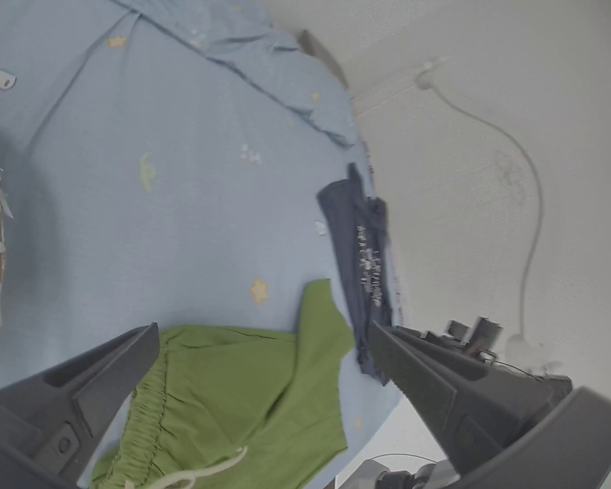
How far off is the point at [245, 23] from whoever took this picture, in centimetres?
Around 39.5 centimetres.
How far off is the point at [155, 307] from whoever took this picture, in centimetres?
Around 20.8 centimetres.
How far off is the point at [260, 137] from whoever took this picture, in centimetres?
Around 42.6 centimetres.
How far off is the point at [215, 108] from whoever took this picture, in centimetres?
Around 34.0 centimetres.
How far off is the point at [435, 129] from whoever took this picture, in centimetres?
Around 90.4 centimetres.
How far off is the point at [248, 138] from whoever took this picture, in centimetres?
Around 39.4 centimetres.
